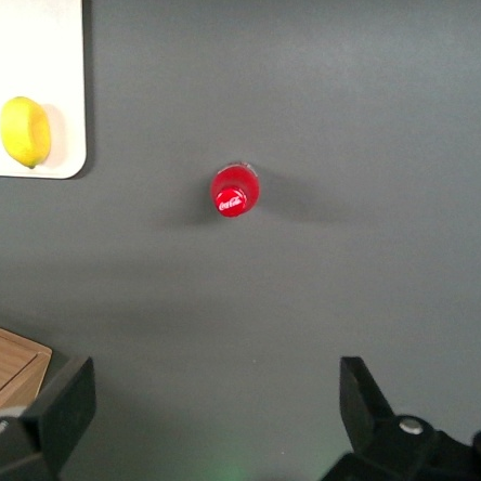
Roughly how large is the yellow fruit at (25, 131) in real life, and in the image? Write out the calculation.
Real span ≈ 8.1 cm
Endpoints: (25, 98), (25, 165)
Span in pixels = 165 − 98 = 67 px
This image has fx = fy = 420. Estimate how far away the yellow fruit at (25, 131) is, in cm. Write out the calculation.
Distance = focal length × real span ÷ span in pixels = 420 × 8.1 ÷ 67 = 50.8 cm
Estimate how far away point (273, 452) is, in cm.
62.4
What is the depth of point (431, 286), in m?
0.566
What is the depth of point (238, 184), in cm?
44.1
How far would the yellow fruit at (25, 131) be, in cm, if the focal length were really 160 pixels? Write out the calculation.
Distance = focal length × real span ÷ span in pixels = 160 × 8.1 ÷ 67 = 19.3 cm
